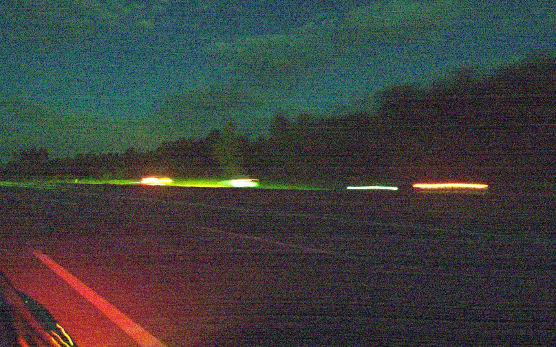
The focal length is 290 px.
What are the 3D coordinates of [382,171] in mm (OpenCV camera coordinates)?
(12857, -70, 34289)

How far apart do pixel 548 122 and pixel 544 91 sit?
447cm

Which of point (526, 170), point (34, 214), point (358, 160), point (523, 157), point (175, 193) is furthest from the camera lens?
point (358, 160)

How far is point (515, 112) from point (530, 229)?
2129cm

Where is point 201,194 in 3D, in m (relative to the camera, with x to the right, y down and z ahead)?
(-4.11, 1.23, 16.57)

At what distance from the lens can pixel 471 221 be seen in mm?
7953

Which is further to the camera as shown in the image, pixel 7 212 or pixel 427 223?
pixel 7 212

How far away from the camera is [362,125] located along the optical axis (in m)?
33.7

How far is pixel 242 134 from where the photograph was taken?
7749 cm

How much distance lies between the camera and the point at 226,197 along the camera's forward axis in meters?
15.1

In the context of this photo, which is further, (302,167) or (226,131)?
(226,131)

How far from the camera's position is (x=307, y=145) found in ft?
123

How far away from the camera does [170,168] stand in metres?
78.2

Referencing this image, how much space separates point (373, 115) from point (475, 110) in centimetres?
1045

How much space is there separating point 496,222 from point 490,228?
0.22 metres

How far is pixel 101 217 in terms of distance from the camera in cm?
1105

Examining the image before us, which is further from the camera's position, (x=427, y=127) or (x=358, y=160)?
(x=358, y=160)

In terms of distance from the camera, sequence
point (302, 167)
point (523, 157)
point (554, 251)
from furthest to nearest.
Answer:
point (302, 167), point (523, 157), point (554, 251)

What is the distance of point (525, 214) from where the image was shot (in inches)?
287

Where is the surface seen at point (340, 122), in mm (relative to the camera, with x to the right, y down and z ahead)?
(8591, -6295, 37053)

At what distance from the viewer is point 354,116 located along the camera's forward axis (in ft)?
116

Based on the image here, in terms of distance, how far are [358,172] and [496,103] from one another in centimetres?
1520

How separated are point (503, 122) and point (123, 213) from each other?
96.7 ft
